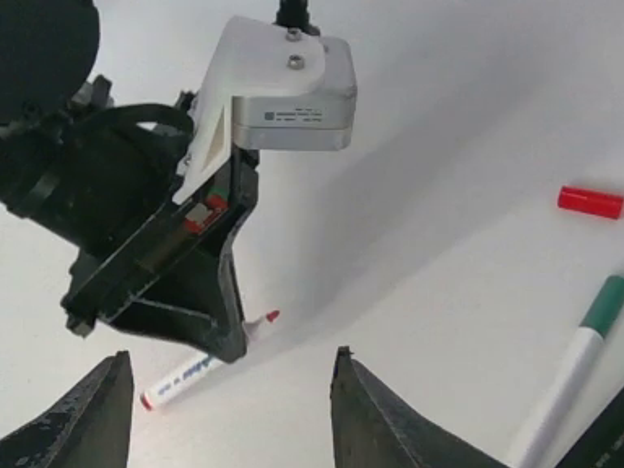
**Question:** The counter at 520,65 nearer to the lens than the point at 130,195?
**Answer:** No

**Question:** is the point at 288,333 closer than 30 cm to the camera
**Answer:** No

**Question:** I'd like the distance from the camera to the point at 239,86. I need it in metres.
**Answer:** 0.237 m

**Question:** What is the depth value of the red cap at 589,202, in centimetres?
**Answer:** 37.4 cm

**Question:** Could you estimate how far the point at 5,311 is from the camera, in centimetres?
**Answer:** 46.3 cm

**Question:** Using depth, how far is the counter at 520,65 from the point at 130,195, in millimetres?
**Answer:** 256 mm

